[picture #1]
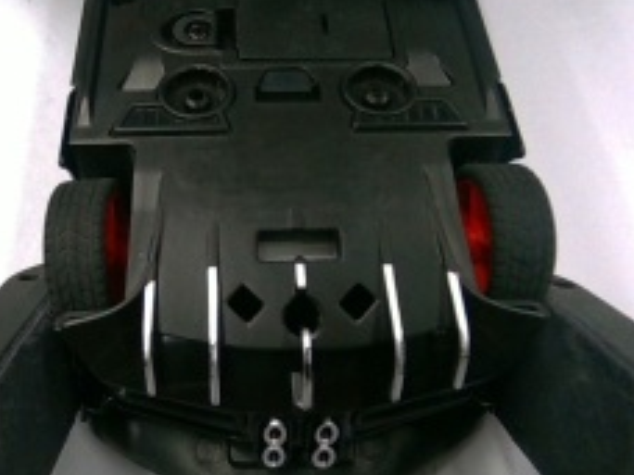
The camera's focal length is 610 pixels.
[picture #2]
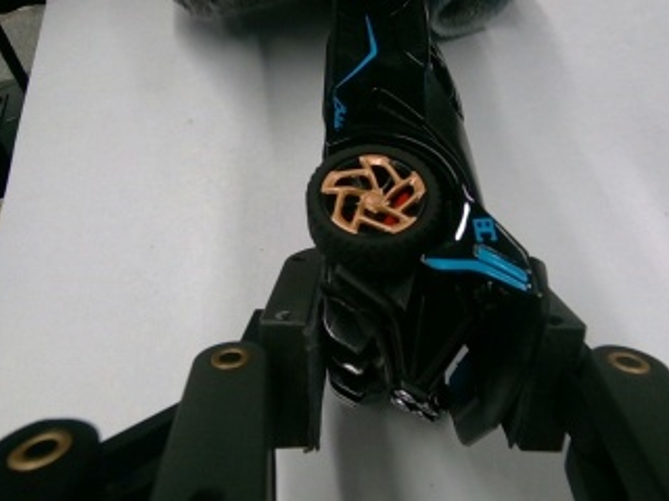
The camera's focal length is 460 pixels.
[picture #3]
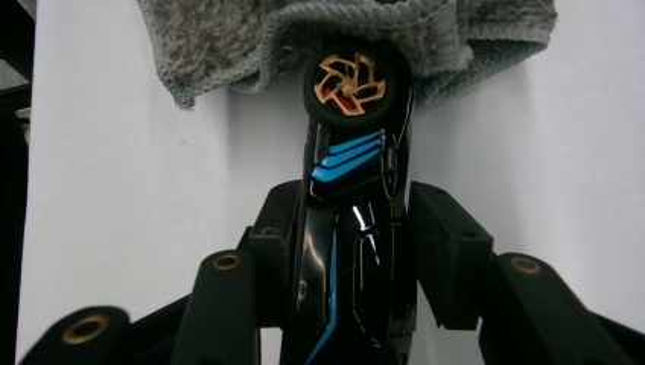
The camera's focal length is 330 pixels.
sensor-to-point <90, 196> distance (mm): 139
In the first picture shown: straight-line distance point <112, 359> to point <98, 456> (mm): 37
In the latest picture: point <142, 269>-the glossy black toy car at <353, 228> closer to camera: glossy black toy car at <353, 228>
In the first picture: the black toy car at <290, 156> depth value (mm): 77
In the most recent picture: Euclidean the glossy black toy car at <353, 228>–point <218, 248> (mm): 78
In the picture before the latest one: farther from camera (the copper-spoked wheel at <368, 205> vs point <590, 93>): point <590, 93>
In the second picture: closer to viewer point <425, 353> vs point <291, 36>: point <425, 353>
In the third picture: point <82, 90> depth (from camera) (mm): 149
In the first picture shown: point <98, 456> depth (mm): 96
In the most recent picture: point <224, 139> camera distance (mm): 144
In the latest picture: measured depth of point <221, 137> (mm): 144
